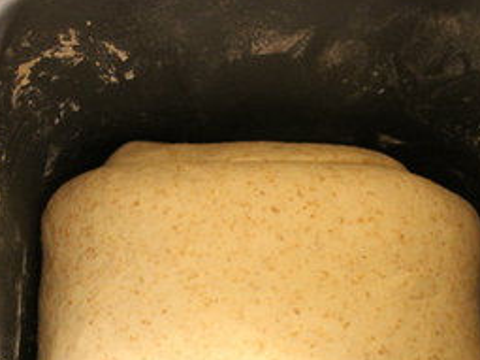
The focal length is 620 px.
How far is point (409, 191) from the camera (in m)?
0.259
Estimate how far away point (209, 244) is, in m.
0.246
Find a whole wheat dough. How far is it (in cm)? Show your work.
Pixel: (260, 302)
Opposite edges: (42, 294), (479, 310)
Size in the image = sqrt((479 - 42)^2 + (310 - 294)^2) = 437 px
Real size ≈ 17.0 cm
Distance from the camera = focal length * real size / size in the image = 620 * 17.0 / 437 = 24.1 cm
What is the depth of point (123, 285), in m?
0.243
